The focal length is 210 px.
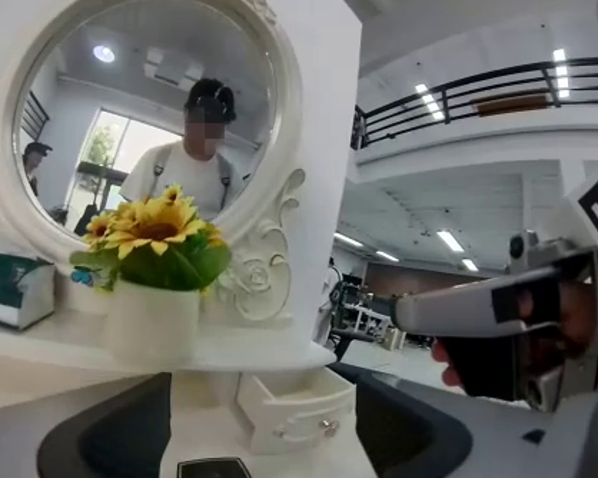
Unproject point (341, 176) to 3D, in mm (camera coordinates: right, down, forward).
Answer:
(115, -169, 587)

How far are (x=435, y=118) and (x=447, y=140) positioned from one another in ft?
2.476

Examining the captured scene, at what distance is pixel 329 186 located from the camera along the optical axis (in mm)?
554

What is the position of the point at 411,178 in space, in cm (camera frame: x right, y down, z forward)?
(136.7, -75.8, 255.1)

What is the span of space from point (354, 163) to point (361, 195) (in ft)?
2.542

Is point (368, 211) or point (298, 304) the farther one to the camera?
point (368, 211)

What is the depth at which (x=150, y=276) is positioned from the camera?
0.174 meters

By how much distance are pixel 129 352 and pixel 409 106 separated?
387.2 centimetres

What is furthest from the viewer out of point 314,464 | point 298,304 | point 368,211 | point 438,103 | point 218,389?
point 368,211

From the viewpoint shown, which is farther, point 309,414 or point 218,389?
point 218,389

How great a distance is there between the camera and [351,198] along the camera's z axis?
385.5cm

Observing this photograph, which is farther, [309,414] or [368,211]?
[368,211]

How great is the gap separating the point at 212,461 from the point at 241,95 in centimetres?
56.8

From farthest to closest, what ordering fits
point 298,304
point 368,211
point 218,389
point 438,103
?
point 368,211
point 438,103
point 298,304
point 218,389

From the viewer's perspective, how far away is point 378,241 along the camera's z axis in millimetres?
5625

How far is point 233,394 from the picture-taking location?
243mm

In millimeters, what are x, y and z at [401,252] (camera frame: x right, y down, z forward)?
(2822, 319, 5806)

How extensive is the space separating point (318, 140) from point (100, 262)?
19.92 inches

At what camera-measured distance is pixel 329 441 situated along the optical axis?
216 mm

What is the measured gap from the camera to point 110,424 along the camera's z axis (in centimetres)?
3.1

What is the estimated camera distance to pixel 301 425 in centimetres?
18.8

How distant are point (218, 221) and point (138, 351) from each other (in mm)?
221

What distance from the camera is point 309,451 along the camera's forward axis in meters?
0.189
